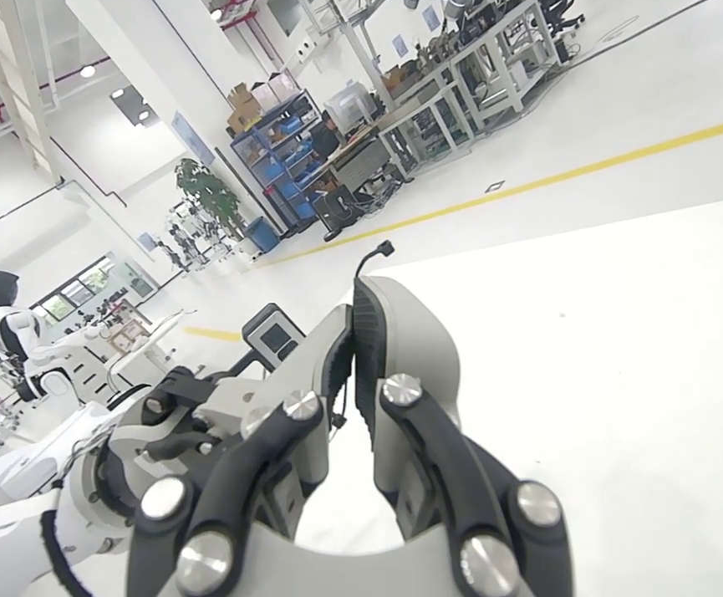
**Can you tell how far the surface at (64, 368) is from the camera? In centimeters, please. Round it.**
Around 256 centimeters

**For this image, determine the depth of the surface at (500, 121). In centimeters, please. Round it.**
Around 380 centimeters

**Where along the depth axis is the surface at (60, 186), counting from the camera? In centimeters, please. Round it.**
Around 616 centimeters

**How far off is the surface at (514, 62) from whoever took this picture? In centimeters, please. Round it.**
Around 357 centimeters

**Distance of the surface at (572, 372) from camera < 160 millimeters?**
No

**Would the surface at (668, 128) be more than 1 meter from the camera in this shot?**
Yes

